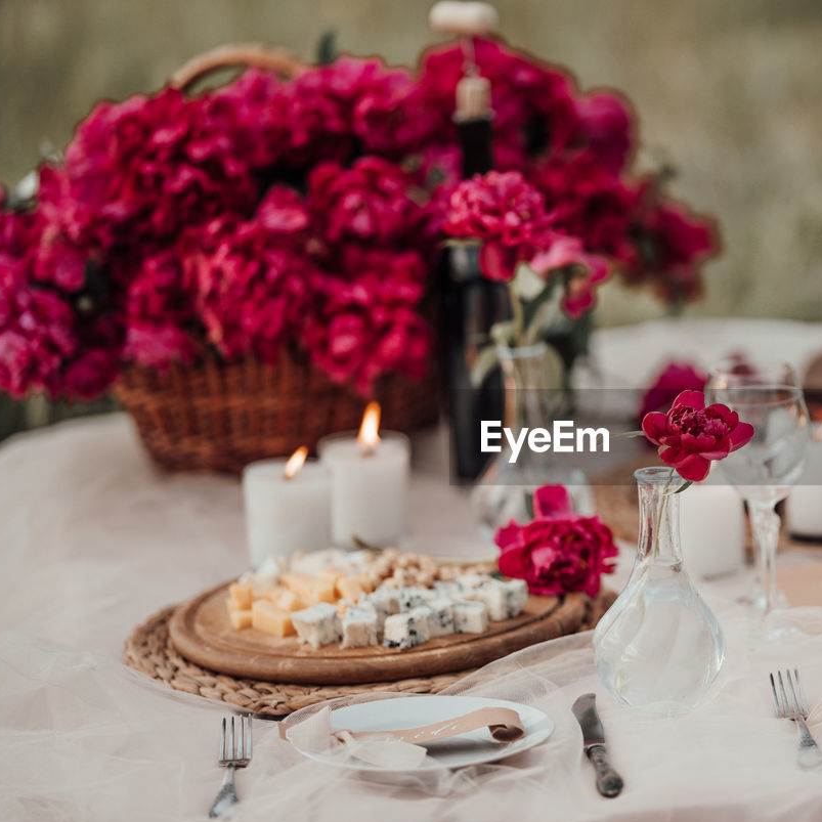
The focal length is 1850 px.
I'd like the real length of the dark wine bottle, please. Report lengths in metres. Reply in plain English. It comes to about 0.33 m.
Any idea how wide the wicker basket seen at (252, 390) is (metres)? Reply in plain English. Somewhere near 0.27 m.
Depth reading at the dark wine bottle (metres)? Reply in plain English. The camera is 1.48 m from the dark wine bottle.
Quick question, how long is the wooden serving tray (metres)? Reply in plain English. My estimate is 0.25 m.
